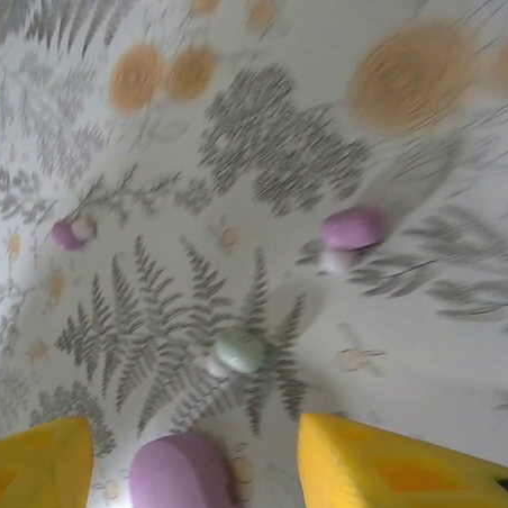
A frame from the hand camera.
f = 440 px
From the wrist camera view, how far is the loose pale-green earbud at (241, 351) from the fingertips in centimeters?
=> 8.4cm
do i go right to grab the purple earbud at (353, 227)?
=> yes
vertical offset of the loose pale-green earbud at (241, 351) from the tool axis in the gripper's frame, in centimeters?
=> down by 3.2cm
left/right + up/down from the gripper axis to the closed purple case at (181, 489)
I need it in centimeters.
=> left by 0.4cm, then down by 7.6cm
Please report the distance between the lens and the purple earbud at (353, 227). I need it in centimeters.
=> 15.2cm
